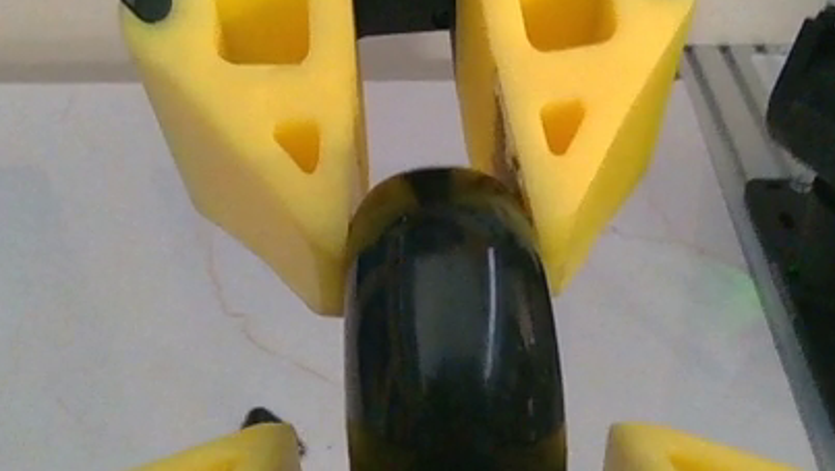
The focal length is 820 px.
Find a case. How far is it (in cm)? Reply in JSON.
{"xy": [454, 434], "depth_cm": 6.9}
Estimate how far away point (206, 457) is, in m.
0.080
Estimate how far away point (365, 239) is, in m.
0.081
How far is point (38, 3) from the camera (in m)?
0.710
